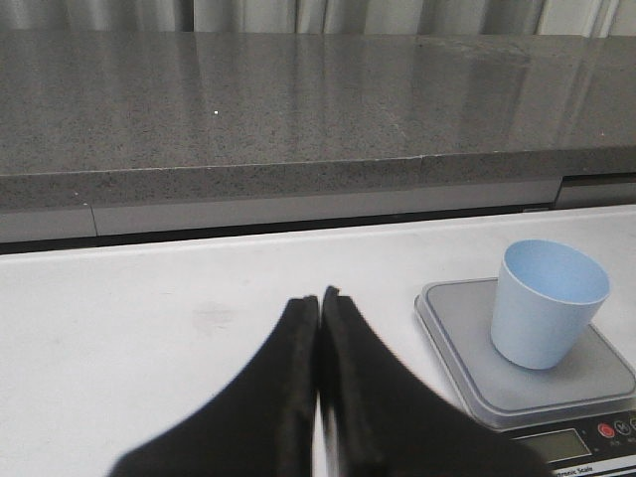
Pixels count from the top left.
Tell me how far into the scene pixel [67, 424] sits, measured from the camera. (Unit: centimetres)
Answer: 36.8 centimetres.
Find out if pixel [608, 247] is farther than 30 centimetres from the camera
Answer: Yes.
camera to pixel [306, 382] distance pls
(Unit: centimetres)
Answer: 8.4 centimetres.
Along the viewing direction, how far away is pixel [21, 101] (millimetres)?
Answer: 646 millimetres.
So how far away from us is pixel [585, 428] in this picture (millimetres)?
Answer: 368 millimetres.
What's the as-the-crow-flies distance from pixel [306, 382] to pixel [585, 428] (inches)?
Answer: 14.6 inches.
